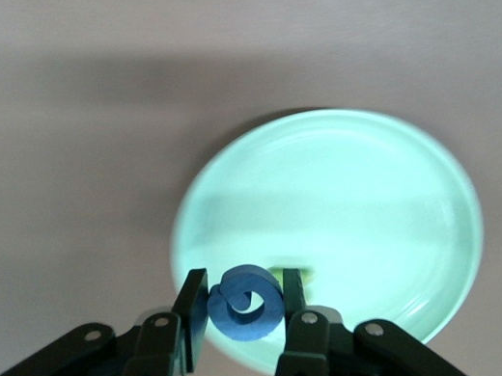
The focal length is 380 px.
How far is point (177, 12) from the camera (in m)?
0.221
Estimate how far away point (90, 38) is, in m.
0.225
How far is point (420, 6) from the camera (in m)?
0.221
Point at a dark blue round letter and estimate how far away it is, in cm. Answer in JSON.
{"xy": [244, 305], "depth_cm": 15.2}
